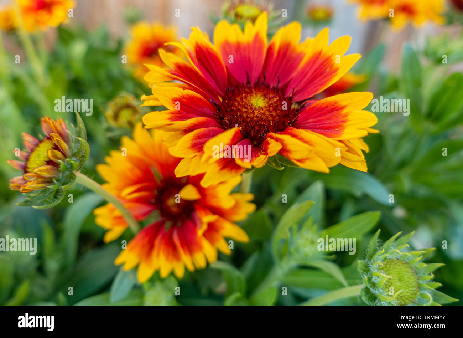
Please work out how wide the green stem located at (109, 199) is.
roughly 0.1 inches
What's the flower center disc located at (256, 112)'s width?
About 1.0 inches.
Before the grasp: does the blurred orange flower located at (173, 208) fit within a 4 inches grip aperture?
Yes.
